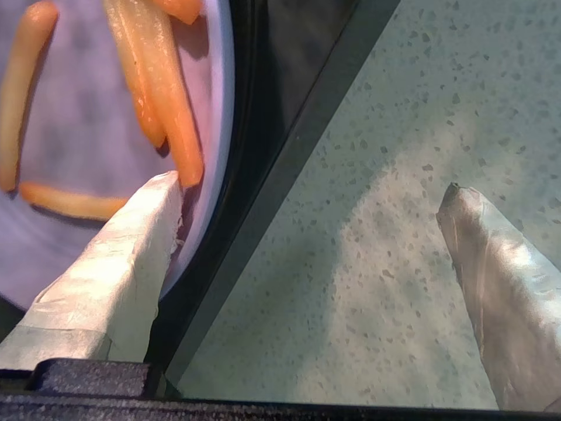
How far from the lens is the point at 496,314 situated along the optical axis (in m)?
0.089

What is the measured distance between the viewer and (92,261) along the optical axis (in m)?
0.084

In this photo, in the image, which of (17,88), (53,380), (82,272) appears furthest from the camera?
(17,88)

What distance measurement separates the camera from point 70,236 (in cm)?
17.2

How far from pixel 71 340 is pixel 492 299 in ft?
0.308

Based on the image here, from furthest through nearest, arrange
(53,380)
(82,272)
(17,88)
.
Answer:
1. (17,88)
2. (82,272)
3. (53,380)

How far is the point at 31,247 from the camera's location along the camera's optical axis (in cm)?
17.7

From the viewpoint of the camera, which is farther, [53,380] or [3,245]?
[3,245]

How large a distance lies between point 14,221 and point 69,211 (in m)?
0.038

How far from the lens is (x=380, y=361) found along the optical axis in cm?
18.2

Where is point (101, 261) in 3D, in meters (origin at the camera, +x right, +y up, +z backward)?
(-0.041, -0.012, -0.085)

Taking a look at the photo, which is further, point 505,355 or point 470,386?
point 470,386

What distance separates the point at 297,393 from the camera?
0.693 feet

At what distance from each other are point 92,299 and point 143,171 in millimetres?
86

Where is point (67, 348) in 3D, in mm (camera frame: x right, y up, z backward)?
(-39, -25, -66)

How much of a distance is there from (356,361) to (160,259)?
0.128 metres

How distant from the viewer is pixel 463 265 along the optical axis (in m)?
0.106

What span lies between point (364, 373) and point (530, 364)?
12.2 cm

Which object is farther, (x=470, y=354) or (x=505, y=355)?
(x=470, y=354)

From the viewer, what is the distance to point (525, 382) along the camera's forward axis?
0.078m

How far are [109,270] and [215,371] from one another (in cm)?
17.4

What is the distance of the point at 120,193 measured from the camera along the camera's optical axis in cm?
15.9

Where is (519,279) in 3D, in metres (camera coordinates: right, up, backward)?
(0.054, -0.016, -0.084)
